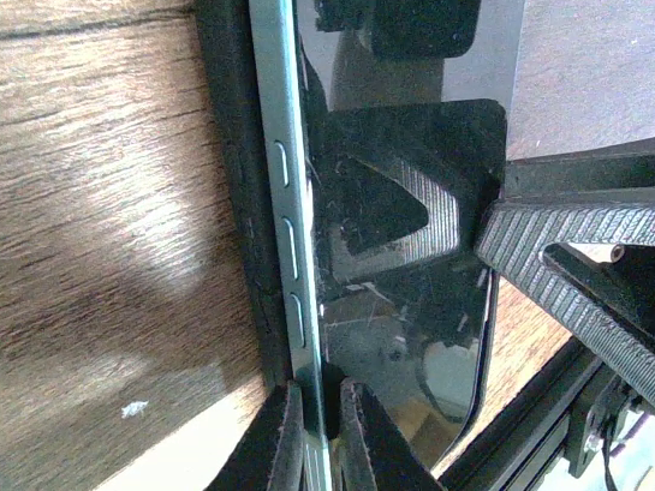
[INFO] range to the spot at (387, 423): 7.3 centimeters.
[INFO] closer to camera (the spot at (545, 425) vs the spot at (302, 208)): The spot at (302, 208).
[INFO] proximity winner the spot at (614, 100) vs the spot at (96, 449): The spot at (96, 449).
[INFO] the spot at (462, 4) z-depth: 8.8 centimeters.
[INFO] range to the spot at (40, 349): 7.3 centimeters.
